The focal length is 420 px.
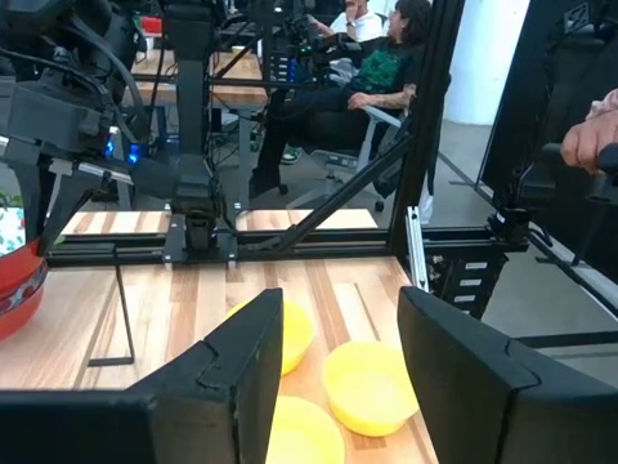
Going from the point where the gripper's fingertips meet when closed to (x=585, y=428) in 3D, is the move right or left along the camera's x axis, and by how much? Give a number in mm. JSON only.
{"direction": "right", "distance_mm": 21}

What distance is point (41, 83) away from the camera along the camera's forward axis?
12.43 inches

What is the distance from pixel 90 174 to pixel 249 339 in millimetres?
318

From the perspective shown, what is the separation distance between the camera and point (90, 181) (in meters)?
0.338

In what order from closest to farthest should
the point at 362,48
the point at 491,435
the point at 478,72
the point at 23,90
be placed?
the point at 491,435 < the point at 23,90 < the point at 362,48 < the point at 478,72

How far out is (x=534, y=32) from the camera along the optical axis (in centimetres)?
258.4

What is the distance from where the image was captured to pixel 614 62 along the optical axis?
2.096 meters

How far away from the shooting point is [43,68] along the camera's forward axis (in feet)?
1.071

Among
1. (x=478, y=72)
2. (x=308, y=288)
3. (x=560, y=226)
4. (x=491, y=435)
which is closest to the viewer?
(x=491, y=435)

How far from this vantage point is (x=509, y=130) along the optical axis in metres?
2.841

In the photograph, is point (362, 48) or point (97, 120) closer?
point (97, 120)

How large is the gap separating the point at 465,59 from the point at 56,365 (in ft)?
13.383

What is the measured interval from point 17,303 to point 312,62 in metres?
2.043

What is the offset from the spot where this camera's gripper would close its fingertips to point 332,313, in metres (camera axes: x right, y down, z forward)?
(0.027, 0.106, 0.536)

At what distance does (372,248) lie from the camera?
791 mm

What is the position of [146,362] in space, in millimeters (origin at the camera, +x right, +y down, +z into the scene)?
(-210, 169, 533)

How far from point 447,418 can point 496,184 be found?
322.8cm

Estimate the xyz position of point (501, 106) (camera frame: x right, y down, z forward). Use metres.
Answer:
(1.338, -0.873, 2.898)

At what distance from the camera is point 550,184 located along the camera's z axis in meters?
0.717

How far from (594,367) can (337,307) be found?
1629 mm

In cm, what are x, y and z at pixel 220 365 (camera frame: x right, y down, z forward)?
(-1.4, 2.1, 6.5)

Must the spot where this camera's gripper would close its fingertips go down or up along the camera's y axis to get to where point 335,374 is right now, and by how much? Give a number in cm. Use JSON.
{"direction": "down", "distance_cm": 15.4}

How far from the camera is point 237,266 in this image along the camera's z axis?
729 millimetres

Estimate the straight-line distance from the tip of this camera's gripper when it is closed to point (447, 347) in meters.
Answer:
0.035

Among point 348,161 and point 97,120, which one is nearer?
point 97,120

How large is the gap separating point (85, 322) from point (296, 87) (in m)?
1.852

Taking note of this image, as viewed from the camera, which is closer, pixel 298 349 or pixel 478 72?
pixel 298 349
